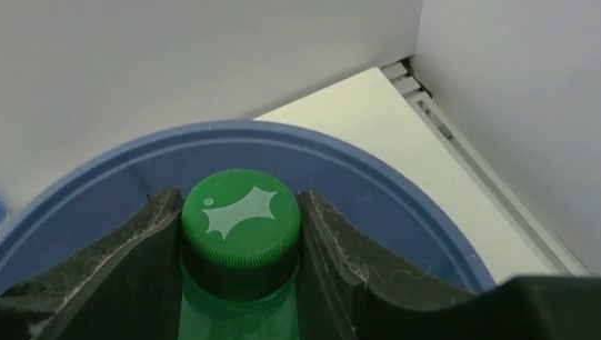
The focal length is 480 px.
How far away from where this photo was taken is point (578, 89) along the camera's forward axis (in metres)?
0.427

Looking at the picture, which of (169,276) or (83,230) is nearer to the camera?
(169,276)

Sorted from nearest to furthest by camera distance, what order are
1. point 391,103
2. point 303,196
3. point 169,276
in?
point 169,276 → point 303,196 → point 391,103

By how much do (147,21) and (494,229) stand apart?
394mm

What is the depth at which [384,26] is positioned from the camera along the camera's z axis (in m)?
0.589

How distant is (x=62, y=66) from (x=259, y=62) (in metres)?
0.211

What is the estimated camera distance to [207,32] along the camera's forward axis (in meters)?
0.479

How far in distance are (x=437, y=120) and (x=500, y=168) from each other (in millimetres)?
91

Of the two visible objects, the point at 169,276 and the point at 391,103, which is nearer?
the point at 169,276

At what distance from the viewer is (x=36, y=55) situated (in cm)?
40.9

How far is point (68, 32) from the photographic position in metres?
0.409

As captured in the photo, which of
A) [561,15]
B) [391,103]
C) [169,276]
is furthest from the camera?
[391,103]

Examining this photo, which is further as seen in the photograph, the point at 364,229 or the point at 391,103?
the point at 391,103

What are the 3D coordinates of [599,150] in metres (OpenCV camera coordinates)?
(0.252, -0.017, 0.435)

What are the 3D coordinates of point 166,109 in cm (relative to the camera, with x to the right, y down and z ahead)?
(-15.3, -6.9, 53.3)

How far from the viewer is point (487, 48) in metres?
0.512

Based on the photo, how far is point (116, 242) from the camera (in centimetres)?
9.5

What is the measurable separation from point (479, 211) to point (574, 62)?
168 mm

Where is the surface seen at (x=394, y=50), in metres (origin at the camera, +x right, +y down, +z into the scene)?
(0.121, -0.155, 0.631)

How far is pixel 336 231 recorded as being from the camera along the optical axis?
106mm

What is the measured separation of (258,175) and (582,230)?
1.531ft

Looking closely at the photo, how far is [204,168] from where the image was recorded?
26.5 cm

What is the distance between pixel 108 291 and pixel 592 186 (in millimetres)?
482
